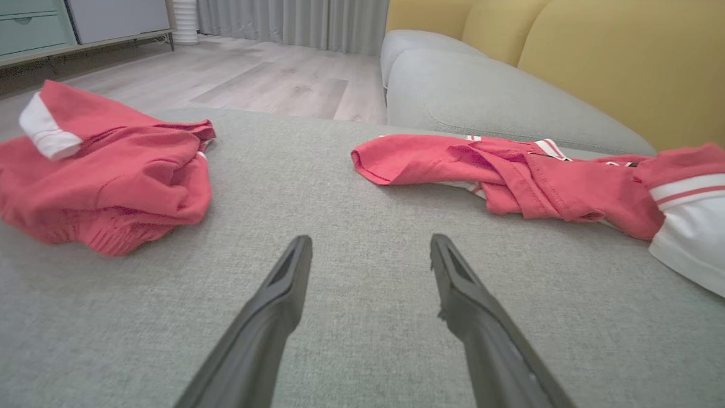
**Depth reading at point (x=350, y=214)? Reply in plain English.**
In camera coordinates, point (x=350, y=214) has a depth of 8.8 inches.

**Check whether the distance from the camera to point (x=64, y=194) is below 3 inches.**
no

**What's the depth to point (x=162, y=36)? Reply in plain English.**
From where the picture was taken, point (x=162, y=36) is about 102.8 inches away.

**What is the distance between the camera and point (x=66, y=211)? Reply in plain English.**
Point (x=66, y=211) is at a depth of 6.6 inches.

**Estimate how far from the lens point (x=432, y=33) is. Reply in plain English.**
The camera is separated from point (x=432, y=33) by 90.4 inches.

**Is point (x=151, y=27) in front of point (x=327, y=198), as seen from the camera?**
no

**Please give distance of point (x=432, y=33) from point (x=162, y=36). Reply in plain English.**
Taking depth into account, point (x=432, y=33) and point (x=162, y=36) are 89.3 inches apart.

